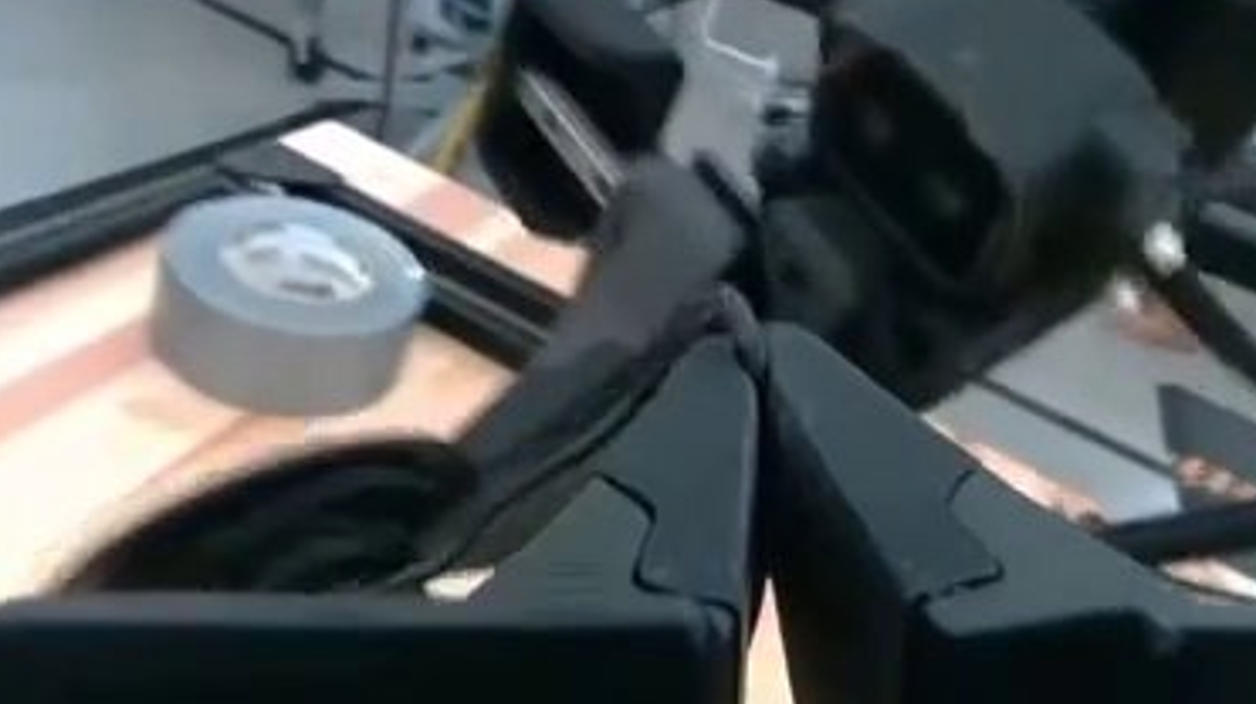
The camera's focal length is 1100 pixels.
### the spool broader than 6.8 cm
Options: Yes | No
Yes

